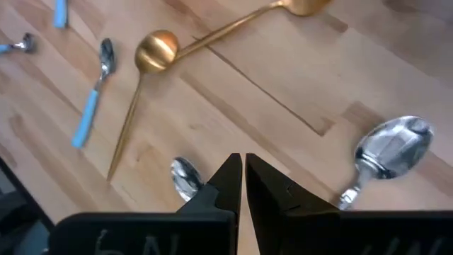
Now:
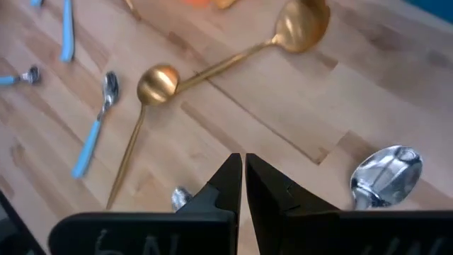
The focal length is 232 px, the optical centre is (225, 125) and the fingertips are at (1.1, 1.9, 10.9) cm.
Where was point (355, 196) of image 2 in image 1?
[358, 167]
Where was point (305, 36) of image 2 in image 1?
out of view
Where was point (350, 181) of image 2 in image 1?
[354, 152]
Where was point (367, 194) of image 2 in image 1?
[372, 166]
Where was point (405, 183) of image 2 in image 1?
[413, 154]
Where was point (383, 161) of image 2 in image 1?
[392, 131]
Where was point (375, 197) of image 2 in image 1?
[380, 169]
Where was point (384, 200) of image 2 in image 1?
[390, 171]
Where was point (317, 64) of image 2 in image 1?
[326, 28]
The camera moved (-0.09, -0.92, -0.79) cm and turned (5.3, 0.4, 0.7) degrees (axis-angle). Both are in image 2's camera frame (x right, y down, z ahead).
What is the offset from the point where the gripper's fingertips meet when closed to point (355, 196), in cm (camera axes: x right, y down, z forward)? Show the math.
Match in image 1: (358, 167)
Lens distortion: small
Without the rotation = (358, 167) rotated by (-5.3, -0.4, -0.7) degrees = (359, 188)
Shift in y = 188 - 196 = -8 px, too small to triangulate
Depth by eye: about 20.0 cm
Right of the camera: about 11.4 cm
Down from the camera: about 6.2 cm
From the fingertips = (right, down, depth) - fingertips = (11.4, 6.2, 20.0) - (1.1, 1.9, 10.9) = (10.3, 4.3, 9.1) cm
Is that point where the fingertips would close? no
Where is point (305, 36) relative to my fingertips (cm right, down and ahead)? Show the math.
Match in image 1: out of view, so can't triangulate
Depth by eye: about 19.9 cm
Right of the camera: about 7.0 cm
Down from the camera: about -7.7 cm
From the fingertips = (right, down, depth) - fingertips = (7.0, -7.7, 19.9) - (1.1, 1.9, 10.9) = (5.9, -9.6, 9.0) cm
Is that point where the fingertips would close? no
